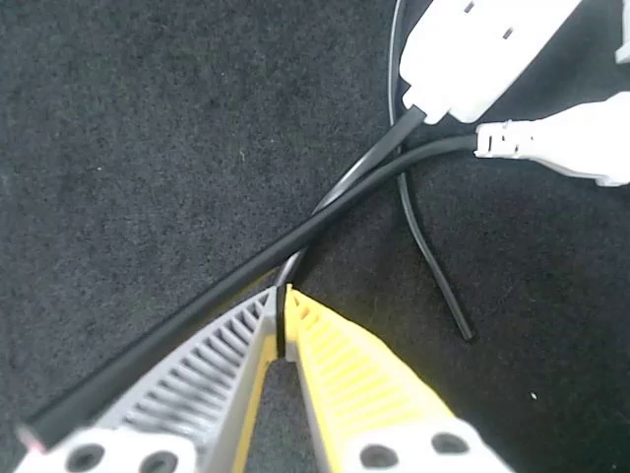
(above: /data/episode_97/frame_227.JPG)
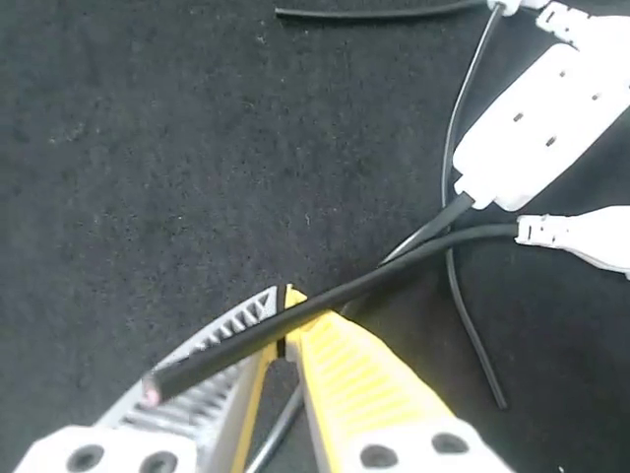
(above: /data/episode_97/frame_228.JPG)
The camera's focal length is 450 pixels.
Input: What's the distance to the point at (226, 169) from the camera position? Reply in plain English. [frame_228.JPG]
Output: It's 0.163 m away.
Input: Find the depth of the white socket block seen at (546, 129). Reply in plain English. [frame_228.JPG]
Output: Maybe 0.138 m.
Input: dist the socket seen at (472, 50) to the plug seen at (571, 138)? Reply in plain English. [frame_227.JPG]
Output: Close to 0.036 m.
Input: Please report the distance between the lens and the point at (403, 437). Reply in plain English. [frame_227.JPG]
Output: 0.075 m, roughly.
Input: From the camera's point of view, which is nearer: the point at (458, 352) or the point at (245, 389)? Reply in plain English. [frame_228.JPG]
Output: The point at (245, 389), by the look of it.
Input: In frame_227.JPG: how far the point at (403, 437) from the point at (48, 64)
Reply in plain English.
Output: The distance is about 0.149 m.
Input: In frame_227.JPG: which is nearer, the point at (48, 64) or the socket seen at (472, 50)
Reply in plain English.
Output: The closer one is the socket seen at (472, 50).
